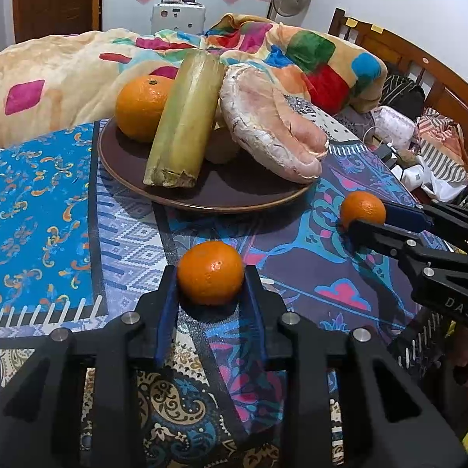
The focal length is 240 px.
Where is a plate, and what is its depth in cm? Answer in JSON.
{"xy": [240, 184], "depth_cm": 17.6}
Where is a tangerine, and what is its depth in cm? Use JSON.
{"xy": [366, 206], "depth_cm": 14.4}
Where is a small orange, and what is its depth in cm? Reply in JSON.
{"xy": [209, 273], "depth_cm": 10.5}
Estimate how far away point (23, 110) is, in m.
0.32
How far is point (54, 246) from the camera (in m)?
0.13
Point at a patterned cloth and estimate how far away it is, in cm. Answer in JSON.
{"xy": [211, 407], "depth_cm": 8.5}
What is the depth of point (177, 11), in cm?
115.9
